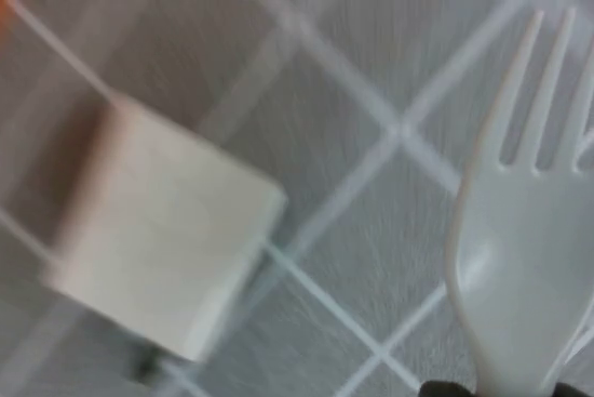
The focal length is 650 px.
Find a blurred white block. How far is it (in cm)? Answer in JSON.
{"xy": [167, 245], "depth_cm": 19.9}
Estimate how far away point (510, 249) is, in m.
0.125
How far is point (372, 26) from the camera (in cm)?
21.1
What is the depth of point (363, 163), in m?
0.218
